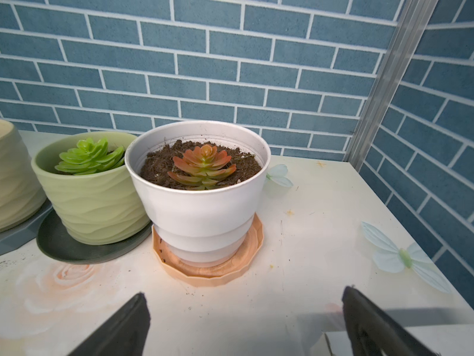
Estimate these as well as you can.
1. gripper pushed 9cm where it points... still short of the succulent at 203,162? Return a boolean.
true
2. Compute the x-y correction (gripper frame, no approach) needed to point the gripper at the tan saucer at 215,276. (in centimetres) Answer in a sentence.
To center the tan saucer at 215,276 on the tool axis, the gripper moves 2.9cm to the left and 9.3cm down.
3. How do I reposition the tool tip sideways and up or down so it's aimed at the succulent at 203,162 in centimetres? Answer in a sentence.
Relative to where the gripper currently aims, the succulent at 203,162 lies 3.8cm to the left and 1.9cm up.
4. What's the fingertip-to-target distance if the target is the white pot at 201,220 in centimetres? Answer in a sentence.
Measured at the fingertips, my distance to the white pot at 201,220 is 7.5cm.
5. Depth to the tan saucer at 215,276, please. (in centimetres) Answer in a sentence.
From where the picture was taken, the tan saucer at 215,276 is about 21.8cm away.
